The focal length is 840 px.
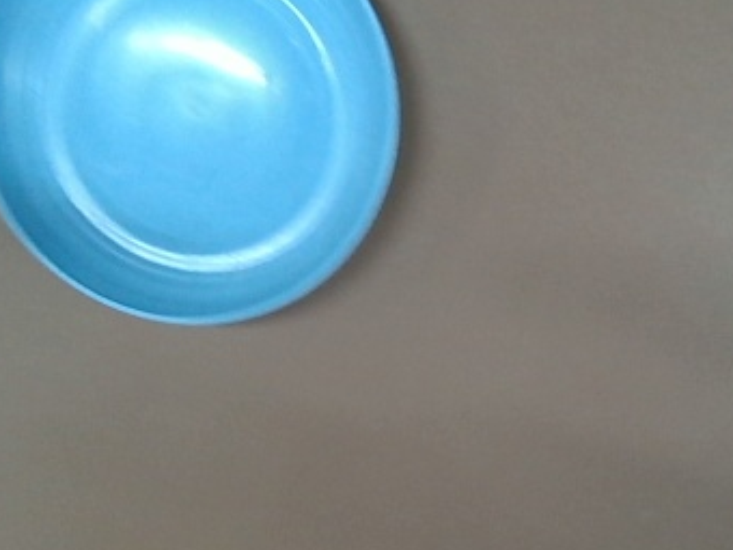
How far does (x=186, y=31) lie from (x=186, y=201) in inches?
3.17

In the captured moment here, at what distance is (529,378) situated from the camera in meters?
0.428

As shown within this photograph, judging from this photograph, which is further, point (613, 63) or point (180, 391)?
point (180, 391)

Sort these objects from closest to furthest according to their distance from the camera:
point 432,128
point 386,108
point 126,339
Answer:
point 386,108
point 432,128
point 126,339

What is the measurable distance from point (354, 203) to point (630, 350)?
6.29 inches

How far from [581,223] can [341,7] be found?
15.3 centimetres

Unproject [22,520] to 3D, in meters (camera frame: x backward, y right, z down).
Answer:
(-0.470, -0.186, 0.135)

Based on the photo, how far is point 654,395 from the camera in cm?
42.2

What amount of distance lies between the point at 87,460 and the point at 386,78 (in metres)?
0.257

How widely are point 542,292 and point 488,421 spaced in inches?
2.93

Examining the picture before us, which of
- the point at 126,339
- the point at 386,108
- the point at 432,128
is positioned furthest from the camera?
the point at 126,339

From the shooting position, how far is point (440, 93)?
41.1cm

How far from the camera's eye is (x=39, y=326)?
1.481ft

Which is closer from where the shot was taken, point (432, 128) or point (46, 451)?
point (432, 128)

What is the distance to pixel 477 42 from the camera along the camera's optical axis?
0.406 metres

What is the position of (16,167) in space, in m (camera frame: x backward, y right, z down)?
(-0.425, -0.166, -0.051)

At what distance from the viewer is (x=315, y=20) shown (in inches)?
15.97

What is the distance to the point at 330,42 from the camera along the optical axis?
0.405 meters

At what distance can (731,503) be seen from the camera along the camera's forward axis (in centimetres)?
42.7

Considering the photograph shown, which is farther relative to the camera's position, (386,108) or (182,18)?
(182,18)

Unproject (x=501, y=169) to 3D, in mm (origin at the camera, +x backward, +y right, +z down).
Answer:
(-413, 67, -52)

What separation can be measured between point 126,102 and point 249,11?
0.074 metres

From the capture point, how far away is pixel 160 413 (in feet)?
1.482
